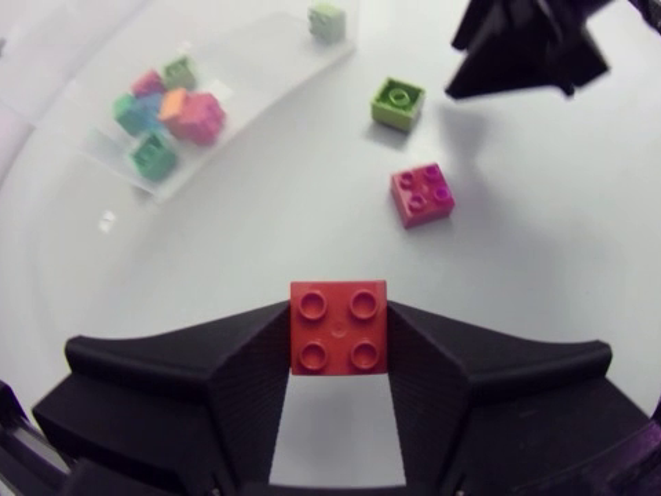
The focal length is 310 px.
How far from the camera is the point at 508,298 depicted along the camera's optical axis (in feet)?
0.57

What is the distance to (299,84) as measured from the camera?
0.800ft

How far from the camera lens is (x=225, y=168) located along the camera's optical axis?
227mm

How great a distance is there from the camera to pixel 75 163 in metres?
0.27

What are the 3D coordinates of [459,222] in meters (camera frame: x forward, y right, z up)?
(0.191, 0.084, 0.016)

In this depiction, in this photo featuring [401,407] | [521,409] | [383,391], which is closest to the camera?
[521,409]

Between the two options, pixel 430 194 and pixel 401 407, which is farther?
pixel 430 194

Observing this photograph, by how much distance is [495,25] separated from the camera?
0.342 ft

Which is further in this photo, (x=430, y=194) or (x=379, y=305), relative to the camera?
(x=430, y=194)

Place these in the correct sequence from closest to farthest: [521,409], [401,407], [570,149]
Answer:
[521,409] → [401,407] → [570,149]

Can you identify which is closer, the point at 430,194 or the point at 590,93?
the point at 430,194

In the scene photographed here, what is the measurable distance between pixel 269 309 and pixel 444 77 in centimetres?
24.3

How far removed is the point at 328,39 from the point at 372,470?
0.32m

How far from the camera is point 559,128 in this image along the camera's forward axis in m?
0.20

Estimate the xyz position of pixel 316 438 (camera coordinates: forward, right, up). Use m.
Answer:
(0.165, -0.009, -0.116)

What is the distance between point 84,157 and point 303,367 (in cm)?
35.0

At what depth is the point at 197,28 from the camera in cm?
14.2

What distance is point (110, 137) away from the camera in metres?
0.15

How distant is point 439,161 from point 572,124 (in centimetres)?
14.4

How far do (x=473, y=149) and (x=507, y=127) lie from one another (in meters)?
0.04

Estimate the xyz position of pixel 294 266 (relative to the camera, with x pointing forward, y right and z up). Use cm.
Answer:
(19.8, -2.3, -1.2)

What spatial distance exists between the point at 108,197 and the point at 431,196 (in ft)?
0.92

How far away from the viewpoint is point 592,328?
0.15m
